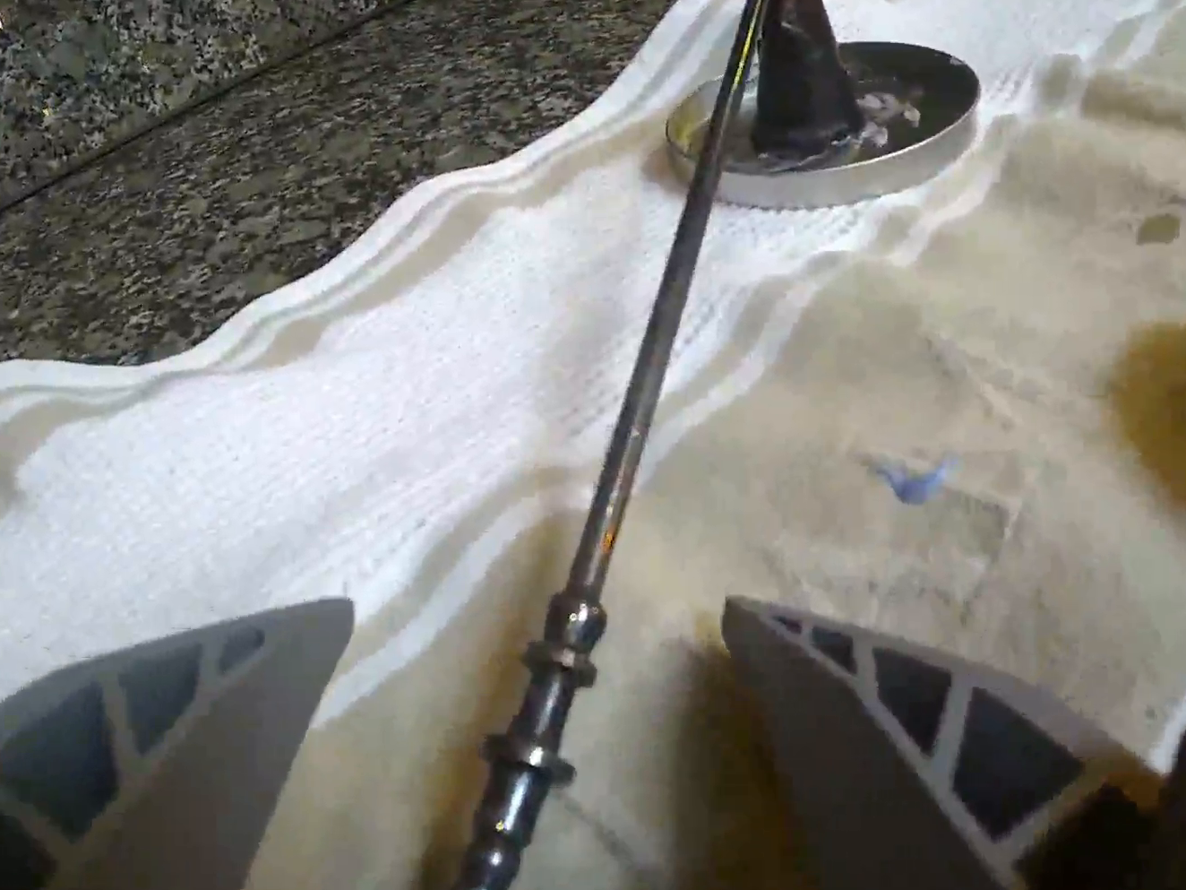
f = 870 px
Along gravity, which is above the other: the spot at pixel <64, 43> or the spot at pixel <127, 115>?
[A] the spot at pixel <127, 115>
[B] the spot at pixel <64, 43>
[B] the spot at pixel <64, 43>
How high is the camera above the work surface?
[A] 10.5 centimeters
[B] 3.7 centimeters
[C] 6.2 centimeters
[A] 10.5 centimeters
